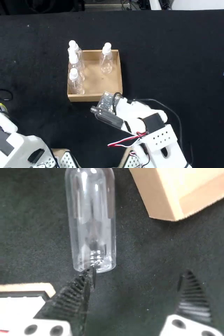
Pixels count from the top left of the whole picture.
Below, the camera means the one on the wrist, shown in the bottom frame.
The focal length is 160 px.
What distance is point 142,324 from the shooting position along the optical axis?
218 mm

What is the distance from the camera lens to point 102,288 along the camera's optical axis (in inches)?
7.69

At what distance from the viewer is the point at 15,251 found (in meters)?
0.167

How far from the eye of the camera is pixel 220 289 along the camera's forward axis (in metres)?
0.227

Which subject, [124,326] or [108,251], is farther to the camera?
[124,326]

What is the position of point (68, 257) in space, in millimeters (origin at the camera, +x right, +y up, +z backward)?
(-47, -8, -178)

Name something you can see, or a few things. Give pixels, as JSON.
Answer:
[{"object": "uncapped clear plastic bottle", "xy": [91, 217]}]

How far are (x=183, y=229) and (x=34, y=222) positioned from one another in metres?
0.168

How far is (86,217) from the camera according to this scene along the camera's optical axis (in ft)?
0.447

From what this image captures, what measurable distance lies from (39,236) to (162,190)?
0.127 meters

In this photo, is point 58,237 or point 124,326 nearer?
point 58,237

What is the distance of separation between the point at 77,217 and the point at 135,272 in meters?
0.100

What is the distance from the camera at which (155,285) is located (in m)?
0.207

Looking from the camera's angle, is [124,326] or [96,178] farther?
[124,326]

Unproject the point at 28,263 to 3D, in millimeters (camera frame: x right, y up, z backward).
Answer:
(-88, -14, -173)

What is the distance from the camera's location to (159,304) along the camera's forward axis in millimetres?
215

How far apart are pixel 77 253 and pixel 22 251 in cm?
6.6

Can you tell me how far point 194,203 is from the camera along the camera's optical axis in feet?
0.473
